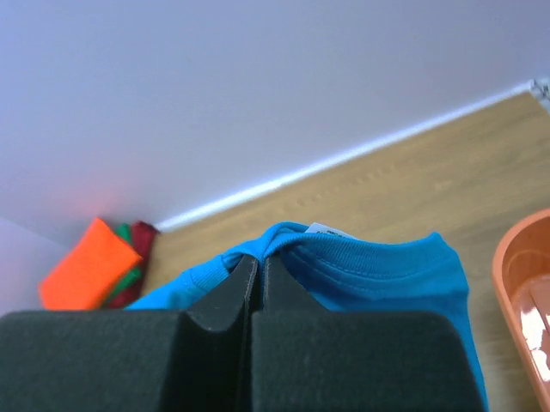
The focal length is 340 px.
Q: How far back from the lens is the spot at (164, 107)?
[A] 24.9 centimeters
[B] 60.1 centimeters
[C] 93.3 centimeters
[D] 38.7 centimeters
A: B
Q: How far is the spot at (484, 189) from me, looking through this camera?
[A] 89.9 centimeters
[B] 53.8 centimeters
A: B
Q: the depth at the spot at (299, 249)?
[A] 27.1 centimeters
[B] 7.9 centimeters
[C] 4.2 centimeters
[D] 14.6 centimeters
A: D
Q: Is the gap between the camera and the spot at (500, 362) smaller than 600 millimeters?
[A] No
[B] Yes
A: B
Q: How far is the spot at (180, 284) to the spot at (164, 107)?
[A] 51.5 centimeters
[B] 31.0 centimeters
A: A
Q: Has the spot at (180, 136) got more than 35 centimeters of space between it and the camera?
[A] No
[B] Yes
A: B
